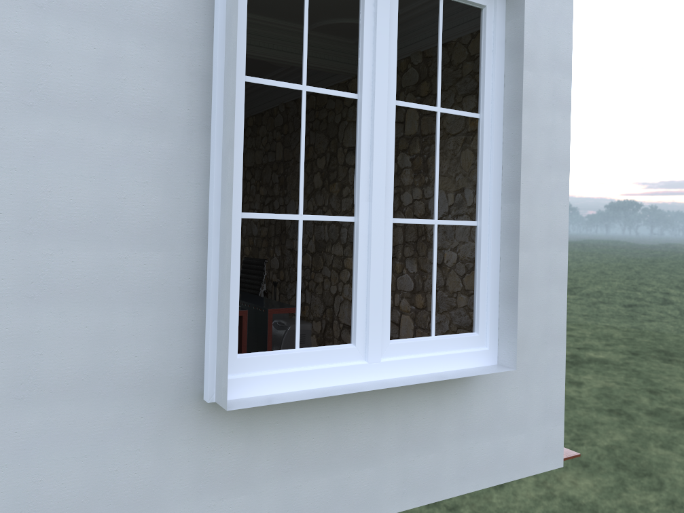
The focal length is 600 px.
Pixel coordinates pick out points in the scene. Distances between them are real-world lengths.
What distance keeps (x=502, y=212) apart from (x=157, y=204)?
1.71 m

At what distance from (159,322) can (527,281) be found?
6.71 feet

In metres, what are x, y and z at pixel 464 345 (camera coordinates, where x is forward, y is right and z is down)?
(3.01, 0.61, 0.44)

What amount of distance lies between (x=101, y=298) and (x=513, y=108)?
211 centimetres

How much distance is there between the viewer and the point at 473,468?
10.7ft

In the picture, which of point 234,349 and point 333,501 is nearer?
point 234,349

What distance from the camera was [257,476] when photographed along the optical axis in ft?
8.54

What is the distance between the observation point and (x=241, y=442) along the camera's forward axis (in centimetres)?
255

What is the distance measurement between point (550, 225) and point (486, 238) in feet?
2.11

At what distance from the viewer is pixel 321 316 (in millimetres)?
6100

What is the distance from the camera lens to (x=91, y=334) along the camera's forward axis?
87.5 inches

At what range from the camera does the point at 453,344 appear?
2975 mm

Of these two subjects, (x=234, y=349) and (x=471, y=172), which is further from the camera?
(x=471, y=172)

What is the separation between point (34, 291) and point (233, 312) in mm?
704

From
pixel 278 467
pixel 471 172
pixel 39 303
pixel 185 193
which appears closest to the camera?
pixel 39 303

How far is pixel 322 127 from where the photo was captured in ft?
19.9

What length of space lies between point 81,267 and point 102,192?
0.29 metres

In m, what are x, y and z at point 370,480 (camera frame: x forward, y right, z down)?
(2.91, 0.14, 1.06)

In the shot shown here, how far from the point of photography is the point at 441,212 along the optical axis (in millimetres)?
4512

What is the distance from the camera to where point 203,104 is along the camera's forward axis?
2.38 metres

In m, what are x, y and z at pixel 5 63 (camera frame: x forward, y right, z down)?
(2.02, -1.15, -0.66)

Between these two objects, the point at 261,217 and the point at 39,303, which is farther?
the point at 261,217

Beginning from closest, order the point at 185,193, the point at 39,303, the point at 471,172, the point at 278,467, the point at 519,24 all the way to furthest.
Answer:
the point at 39,303
the point at 185,193
the point at 278,467
the point at 519,24
the point at 471,172
